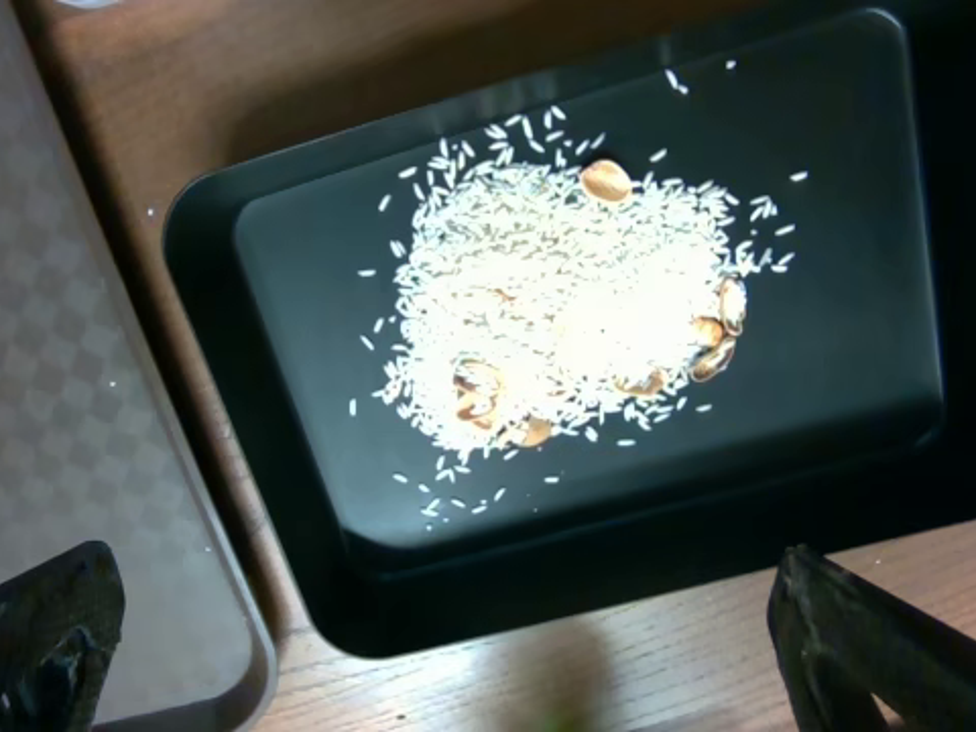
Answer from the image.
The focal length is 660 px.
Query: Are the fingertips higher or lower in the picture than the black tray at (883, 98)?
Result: In the picture, the fingertips appear lower than the black tray at (883, 98).
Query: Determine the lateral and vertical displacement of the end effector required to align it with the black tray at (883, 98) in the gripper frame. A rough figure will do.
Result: Slide 154 mm right and 61 mm up.
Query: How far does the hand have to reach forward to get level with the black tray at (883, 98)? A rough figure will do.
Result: Approx. 174 mm.
